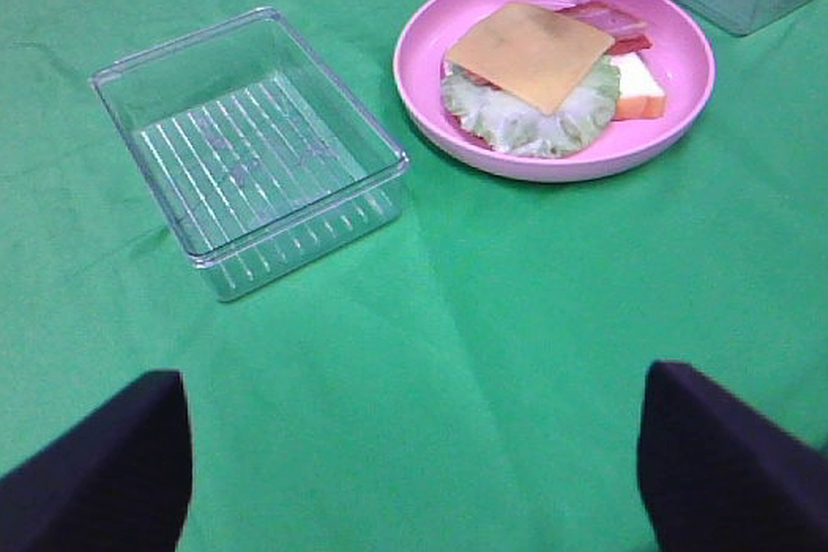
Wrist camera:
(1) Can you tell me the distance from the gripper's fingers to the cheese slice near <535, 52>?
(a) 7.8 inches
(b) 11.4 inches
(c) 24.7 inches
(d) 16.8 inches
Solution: d
